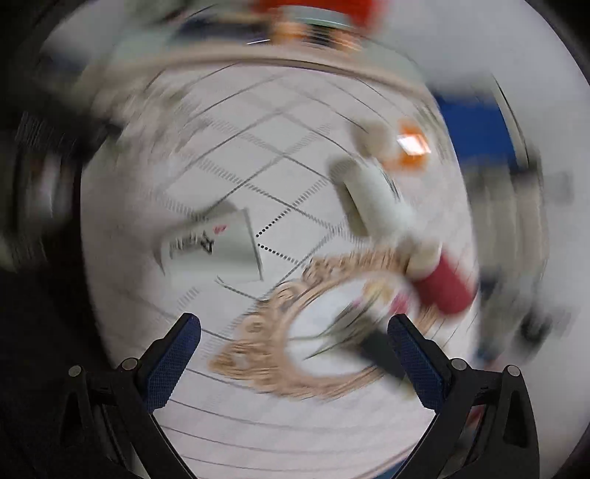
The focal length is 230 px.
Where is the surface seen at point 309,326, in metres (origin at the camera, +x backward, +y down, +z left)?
(-0.276, 0.097, -0.021)

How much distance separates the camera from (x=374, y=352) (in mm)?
310

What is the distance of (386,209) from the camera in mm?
272

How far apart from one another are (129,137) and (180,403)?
13.65 inches

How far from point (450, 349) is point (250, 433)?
0.44m

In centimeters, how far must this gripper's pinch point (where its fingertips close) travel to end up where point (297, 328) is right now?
15.5

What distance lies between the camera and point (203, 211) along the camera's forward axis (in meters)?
0.24

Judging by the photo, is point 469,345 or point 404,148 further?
point 469,345

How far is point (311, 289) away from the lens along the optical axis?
27.7cm

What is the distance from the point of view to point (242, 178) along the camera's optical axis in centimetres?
25.1

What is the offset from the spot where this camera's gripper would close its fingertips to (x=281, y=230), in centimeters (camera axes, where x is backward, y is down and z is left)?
(-13.6, -5.9, 1.4)

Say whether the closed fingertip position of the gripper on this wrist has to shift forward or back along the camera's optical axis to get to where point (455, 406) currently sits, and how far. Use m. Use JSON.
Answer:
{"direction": "back", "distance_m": 0.086}

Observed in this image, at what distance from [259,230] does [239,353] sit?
0.15 meters

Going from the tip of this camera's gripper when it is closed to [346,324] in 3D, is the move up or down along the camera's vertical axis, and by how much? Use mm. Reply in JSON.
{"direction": "down", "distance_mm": 64}

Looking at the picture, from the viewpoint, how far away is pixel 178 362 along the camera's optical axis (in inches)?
3.33

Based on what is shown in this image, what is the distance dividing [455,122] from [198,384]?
1088 millimetres

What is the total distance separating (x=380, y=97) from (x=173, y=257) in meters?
0.42

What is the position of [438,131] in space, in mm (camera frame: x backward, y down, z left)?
(-373, -261, -321)

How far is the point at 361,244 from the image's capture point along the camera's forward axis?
300 millimetres

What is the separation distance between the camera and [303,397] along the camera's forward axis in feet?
0.90

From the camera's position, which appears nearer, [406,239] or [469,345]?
[406,239]

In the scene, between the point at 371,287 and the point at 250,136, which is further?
the point at 371,287

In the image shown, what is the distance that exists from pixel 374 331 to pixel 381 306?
0.131ft

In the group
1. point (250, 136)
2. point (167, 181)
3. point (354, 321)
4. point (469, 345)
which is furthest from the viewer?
point (469, 345)

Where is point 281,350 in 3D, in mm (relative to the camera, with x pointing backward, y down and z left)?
(-265, 126, 15)

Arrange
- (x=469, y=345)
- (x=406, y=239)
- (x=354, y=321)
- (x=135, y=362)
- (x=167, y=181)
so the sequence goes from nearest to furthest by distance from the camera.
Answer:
1. (x=135, y=362)
2. (x=167, y=181)
3. (x=354, y=321)
4. (x=406, y=239)
5. (x=469, y=345)

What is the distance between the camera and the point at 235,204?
24.8cm
